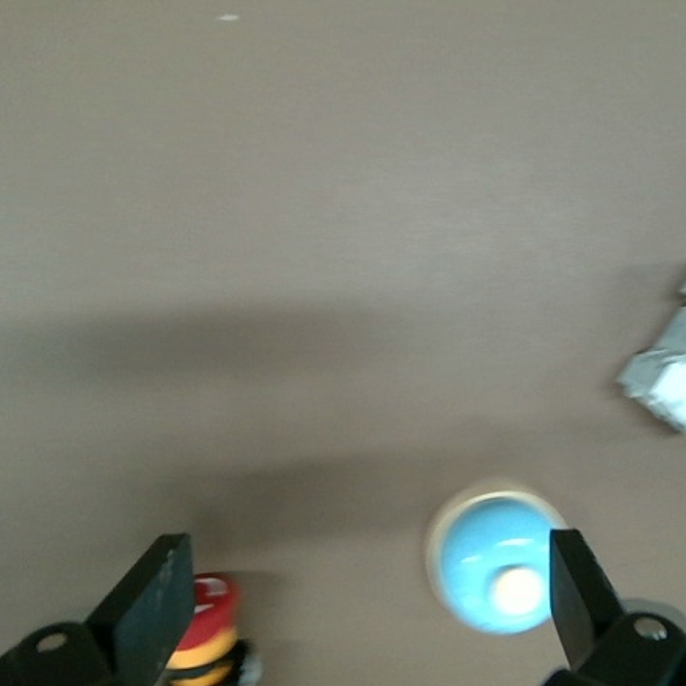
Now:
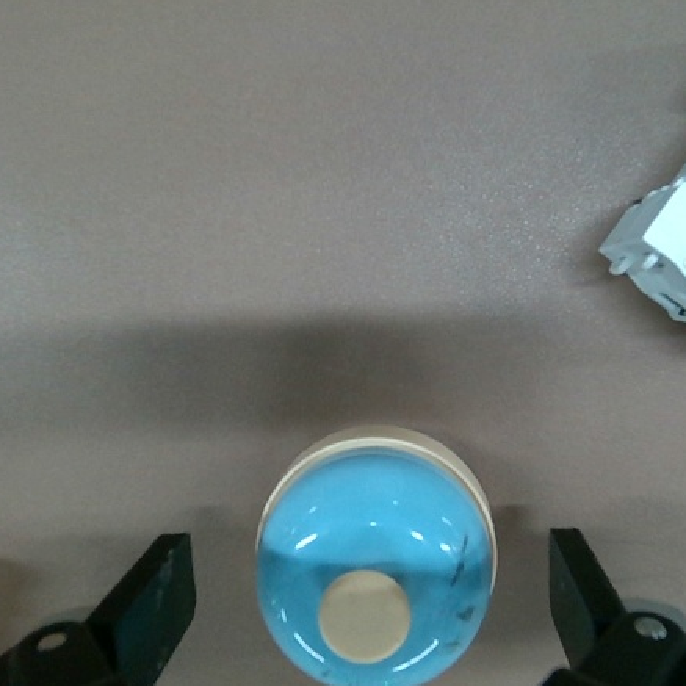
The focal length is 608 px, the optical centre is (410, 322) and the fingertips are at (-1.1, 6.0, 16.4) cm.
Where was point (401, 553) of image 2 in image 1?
[528, 556]
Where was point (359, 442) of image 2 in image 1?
[488, 495]
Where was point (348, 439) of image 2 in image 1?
[477, 491]
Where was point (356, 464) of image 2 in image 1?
[491, 508]
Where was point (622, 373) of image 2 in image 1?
[627, 447]
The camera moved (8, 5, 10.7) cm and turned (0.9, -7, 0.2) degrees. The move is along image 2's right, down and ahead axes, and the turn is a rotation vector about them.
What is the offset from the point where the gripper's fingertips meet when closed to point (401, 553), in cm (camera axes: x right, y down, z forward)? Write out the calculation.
In image 1: (528, 556)
Lens distortion: small
Corrected for the turn = (528, 556) rotated by (-0.9, 7, -0.2) degrees = (609, 574)
Disparity in x = 609 - 401 = 208 px
Pixels from centre = 609 - 410 = 199 px
Depth = (focal length × move right - pixels from centre × move ahead) / disparity = (608 × 8 - 199 × 10.7) / 208 = (4864 - 2129.3) / 208 = 2734.7 / 208 = 13.1 cm
Right of the camera = (x - centre x) × depth / focal length = (401 - 410) × 13.1 / 608 = -0.2 cm
Down from the camera = (y - centre y) × depth / focal length = (553 - 322) × 13.1 / 608 = 5.0 cm
Offset = (right, down, depth) - fingertips = (-0.2, 5.0, 13.1) - (-1.1, 6.0, 16.4) = (0.9, -1.0, -3.3) cm
Is that point where the fingertips would close? maybe
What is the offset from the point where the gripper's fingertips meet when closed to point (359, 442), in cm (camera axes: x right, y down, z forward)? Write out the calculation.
In image 1: (488, 495)
Lens distortion: small
Corrected for the turn = (488, 495) rotated by (-0.9, 7, -0.2) degrees = (566, 509)
Disparity in x = 566 - 359 = 207 px
Pixels from centre = 566 - 410 = 156 px
Depth = (focal length × move right - pixels from centre × move ahead) / disparity = (608 × 8 - 156 × 10.7) / 207 = (4864 - 1669.2) / 207 = 3194.8 / 207 = 15.4 cm
Right of the camera = (x - centre x) × depth / focal length = (359 - 410) × 15.4 / 608 = -1.3 cm
Down from the camera = (y - centre y) × depth / focal length = (442 - 322) × 15.4 / 608 = 3.0 cm
Offset = (right, down, depth) - fingertips = (-1.3, 3.0, 15.4) - (-1.1, 6.0, 16.4) = (-0.2, -3.0, -1.0) cm
Is that point where the fingertips would close? no
